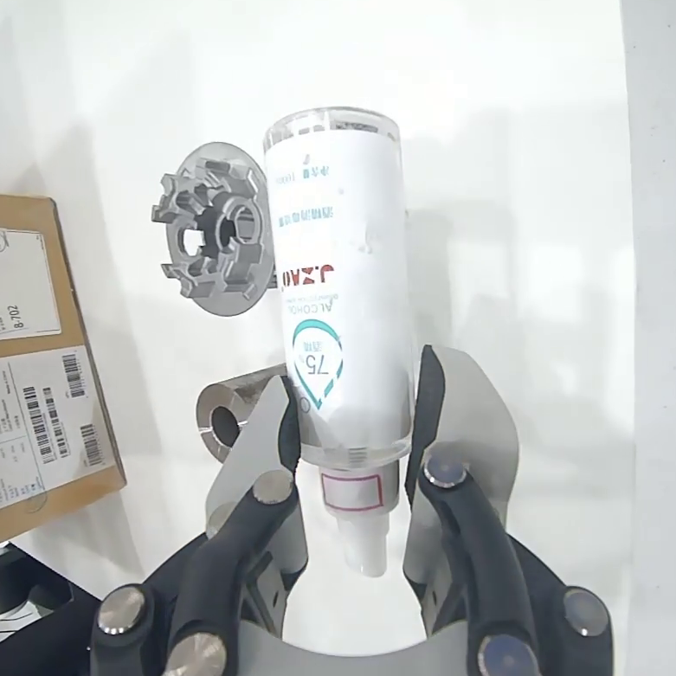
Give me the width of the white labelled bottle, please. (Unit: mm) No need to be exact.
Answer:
About 33mm across.
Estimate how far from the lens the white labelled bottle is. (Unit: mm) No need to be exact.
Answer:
That's 89mm.
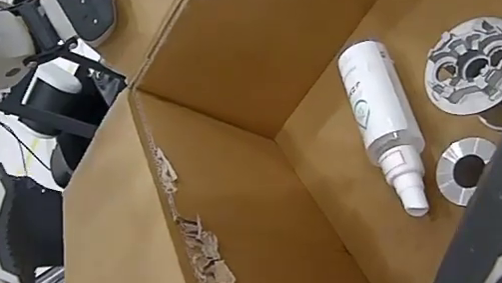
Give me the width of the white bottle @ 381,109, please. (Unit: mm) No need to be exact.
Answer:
About 37mm across.
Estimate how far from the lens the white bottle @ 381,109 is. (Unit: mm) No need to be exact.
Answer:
That's 330mm.
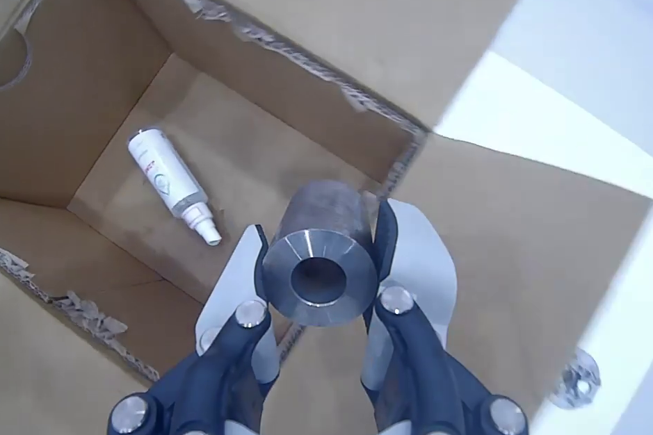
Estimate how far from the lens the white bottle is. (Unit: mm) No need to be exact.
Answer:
That's 329mm.
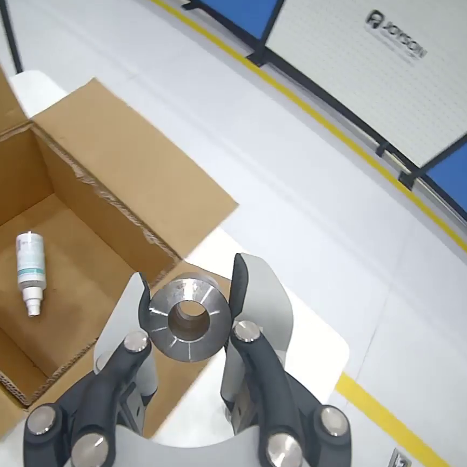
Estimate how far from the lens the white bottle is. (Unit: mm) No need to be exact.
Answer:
That's 399mm.
